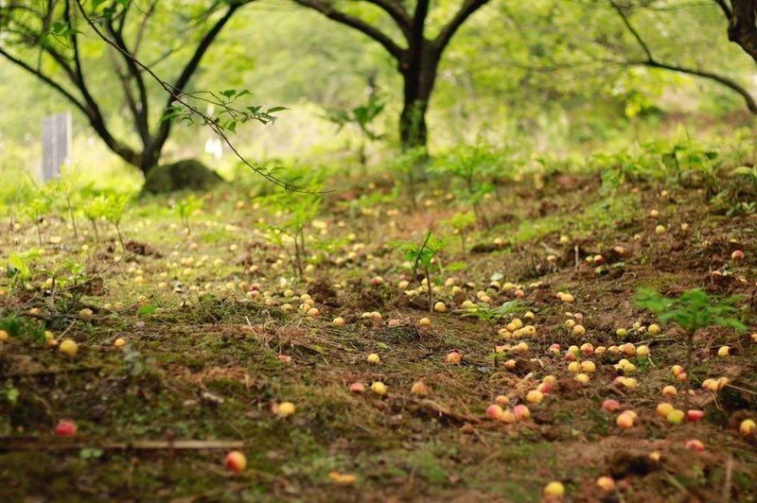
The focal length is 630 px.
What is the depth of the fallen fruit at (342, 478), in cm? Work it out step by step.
Endpoints: (328, 476), (356, 480)
Real span ≈ 9.3 cm
Span in pixels = √((356 − 328)² + (480 − 476)²) = 28 px
Depth = focal length × real span / span in pixels = 630 × 9.3 / 28 = 209.2 cm
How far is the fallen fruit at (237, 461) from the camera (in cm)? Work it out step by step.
Endpoints: (224, 461), (247, 461)
Real span ≈ 7.5 cm
Span in pixels = 247 − 224 = 23 px
Depth = focal length × real span / span in pixels = 630 × 7.5 / 23 = 205.4 cm
